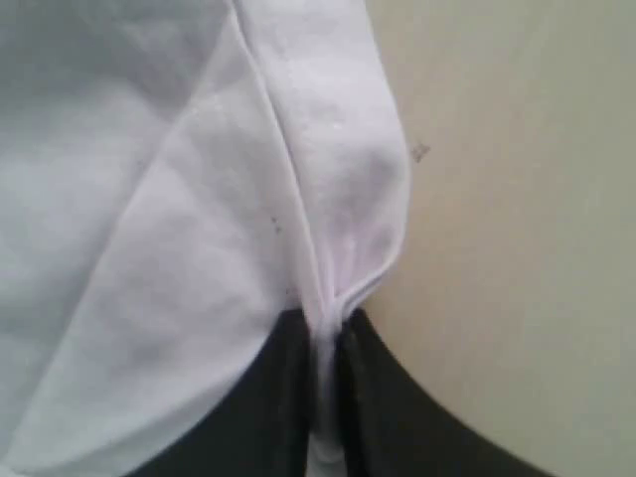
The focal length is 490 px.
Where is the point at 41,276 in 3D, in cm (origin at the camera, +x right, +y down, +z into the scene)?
(-6.6, 1.5, 11.9)

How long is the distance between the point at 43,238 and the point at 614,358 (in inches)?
5.65

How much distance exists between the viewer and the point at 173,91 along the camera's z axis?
0.405ft

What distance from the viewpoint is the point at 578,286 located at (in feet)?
0.397

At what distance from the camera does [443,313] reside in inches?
4.84

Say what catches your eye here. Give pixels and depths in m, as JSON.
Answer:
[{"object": "T-shirt", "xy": [200, 220], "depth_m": 0.123}]

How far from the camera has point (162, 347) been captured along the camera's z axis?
123 mm

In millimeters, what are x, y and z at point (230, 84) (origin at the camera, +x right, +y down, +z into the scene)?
(-21, -33, 122)

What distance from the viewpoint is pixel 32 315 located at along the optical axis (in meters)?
0.120

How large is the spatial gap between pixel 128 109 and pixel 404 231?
0.247 feet

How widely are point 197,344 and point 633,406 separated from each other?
112 millimetres

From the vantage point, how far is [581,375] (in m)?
0.124

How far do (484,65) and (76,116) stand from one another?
10.0cm

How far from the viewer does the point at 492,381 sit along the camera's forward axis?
0.410 ft

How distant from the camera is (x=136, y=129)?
12.3 centimetres
